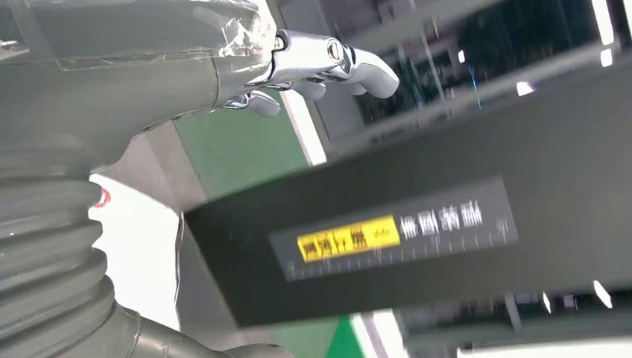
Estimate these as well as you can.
1. For my lab report, what is the width of the yellow label? Measure in centimetres. Format: JSON
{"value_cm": 2.6}
